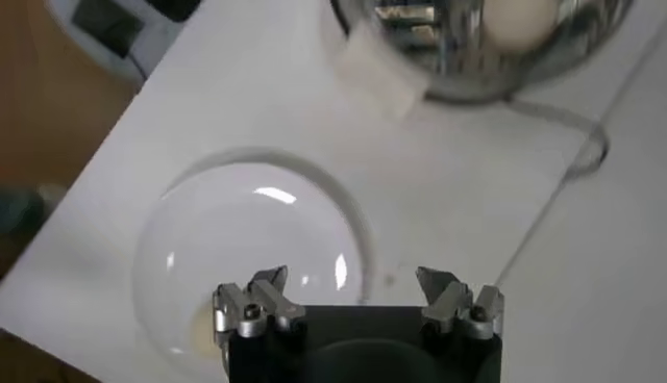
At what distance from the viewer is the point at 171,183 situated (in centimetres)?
47.4

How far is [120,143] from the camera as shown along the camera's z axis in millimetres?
462

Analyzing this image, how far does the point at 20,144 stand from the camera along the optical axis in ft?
3.557

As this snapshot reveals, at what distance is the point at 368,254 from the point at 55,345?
0.452 metres

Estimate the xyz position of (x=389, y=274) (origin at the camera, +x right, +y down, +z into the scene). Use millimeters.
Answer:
(79, 124, 519)

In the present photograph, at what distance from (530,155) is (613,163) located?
0.478 feet

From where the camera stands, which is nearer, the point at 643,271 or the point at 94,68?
the point at 643,271

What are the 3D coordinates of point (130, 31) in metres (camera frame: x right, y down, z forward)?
(-0.562, -0.438, 0.919)

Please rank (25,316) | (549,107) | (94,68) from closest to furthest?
(25,316)
(549,107)
(94,68)

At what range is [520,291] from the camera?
54.2cm

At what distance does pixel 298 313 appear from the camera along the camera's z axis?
145mm

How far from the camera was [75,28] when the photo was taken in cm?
90.5

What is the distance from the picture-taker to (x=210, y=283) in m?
0.482

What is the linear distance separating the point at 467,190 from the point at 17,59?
134.0 centimetres

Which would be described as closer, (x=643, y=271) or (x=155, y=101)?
(x=155, y=101)

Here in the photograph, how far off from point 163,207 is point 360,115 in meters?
0.304

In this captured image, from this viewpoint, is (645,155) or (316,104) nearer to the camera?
(316,104)

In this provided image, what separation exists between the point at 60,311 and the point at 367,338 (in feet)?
1.701

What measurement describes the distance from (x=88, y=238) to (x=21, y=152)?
943 millimetres

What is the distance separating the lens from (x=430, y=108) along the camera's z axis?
0.512 metres

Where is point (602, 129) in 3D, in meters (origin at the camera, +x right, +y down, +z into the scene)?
(0.429, -0.103, 0.546)

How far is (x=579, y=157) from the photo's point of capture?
0.543 meters

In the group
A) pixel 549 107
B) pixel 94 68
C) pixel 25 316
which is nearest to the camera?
pixel 25 316
